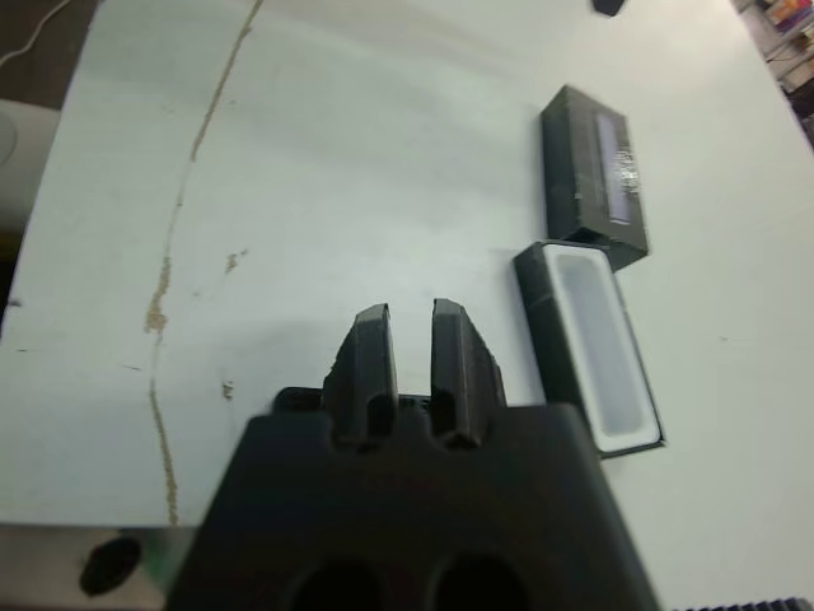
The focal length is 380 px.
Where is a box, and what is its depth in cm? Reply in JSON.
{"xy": [592, 177], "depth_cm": 22.0}
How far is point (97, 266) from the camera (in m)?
0.127
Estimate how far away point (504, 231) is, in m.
0.213
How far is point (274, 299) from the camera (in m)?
0.148
